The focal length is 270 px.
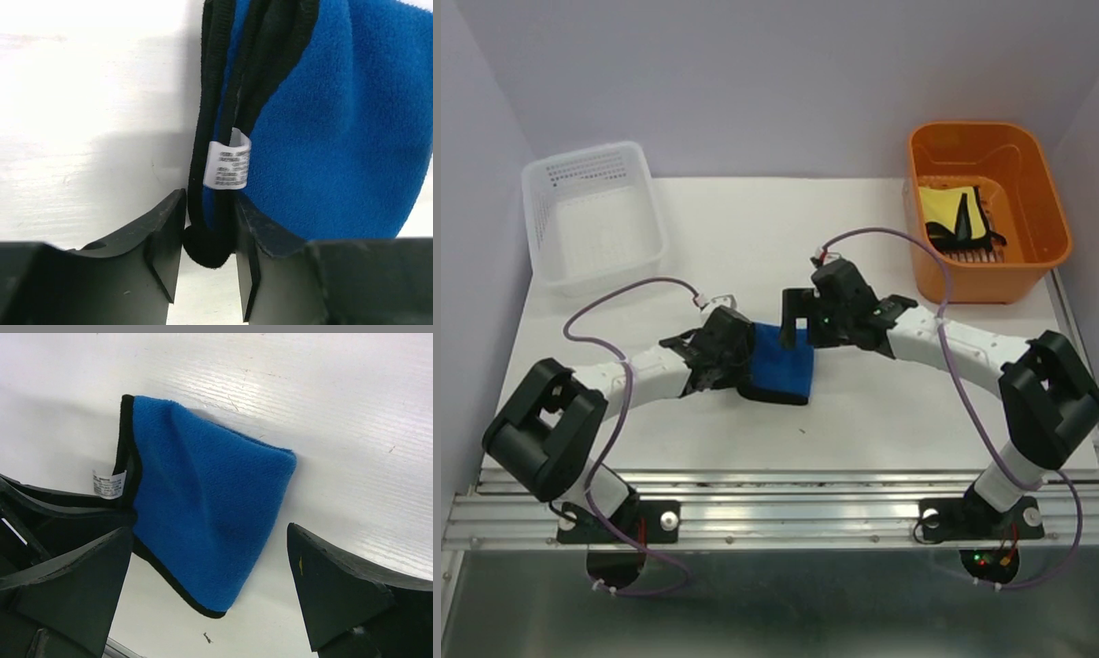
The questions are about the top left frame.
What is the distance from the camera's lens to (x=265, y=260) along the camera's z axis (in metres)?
0.061

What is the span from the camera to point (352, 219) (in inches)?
6.24

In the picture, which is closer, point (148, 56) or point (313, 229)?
point (148, 56)

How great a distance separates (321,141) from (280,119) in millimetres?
27

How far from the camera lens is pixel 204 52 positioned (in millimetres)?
117

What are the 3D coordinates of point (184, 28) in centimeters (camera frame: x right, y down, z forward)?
(-1.5, -6.2, 11.9)

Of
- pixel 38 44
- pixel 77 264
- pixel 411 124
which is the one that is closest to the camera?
pixel 77 264

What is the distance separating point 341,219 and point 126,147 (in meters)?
0.129

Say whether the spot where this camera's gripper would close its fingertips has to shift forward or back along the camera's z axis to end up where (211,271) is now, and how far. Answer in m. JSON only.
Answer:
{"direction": "forward", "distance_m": 0.023}

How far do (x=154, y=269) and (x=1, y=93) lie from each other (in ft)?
0.317

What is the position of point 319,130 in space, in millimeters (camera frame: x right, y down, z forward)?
(52, -19, 136)

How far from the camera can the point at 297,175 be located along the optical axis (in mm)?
144

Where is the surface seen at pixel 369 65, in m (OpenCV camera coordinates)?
(0.074, -0.049, 0.128)

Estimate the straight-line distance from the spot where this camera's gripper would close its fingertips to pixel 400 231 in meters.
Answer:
0.166

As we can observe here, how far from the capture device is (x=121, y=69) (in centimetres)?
11.8

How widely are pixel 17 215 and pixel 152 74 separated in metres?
0.095

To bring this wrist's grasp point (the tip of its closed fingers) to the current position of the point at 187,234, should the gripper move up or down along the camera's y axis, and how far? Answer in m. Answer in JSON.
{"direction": "down", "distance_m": 0.020}

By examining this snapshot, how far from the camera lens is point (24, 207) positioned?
0.416 feet

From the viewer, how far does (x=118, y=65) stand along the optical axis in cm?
11.7

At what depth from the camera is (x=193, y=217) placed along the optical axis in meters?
0.138

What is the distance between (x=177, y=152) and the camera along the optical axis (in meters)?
0.138

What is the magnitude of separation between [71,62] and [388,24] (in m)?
0.143

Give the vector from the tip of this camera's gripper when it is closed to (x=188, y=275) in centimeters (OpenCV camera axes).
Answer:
(-1.3, 5.4, 1.9)

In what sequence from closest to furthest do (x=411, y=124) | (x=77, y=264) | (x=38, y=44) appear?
(x=77, y=264) < (x=38, y=44) < (x=411, y=124)

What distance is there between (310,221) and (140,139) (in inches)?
4.15
